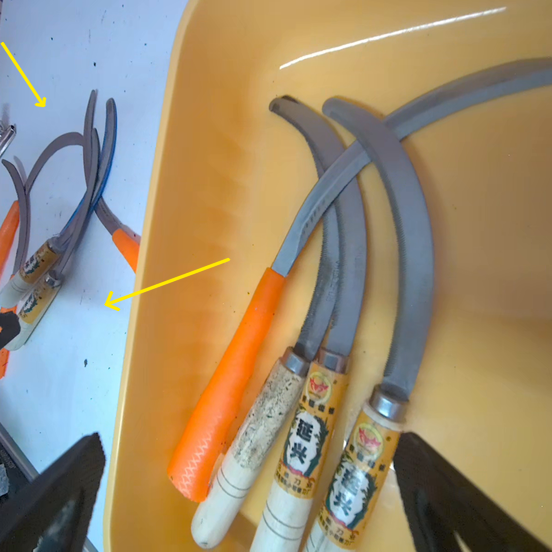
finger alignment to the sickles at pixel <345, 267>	5 centimeters right / 1 centimeter up
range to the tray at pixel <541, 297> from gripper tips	14 centimeters
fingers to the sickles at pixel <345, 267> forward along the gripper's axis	9 centimeters
